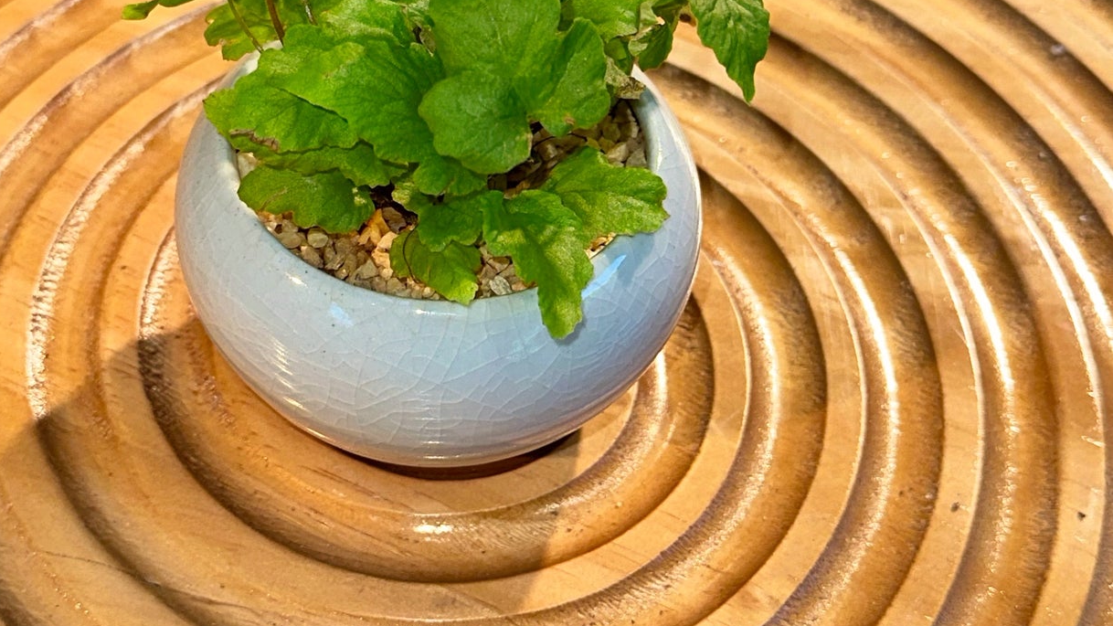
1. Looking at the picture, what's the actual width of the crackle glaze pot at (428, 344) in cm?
It's about 8.7 centimetres across.
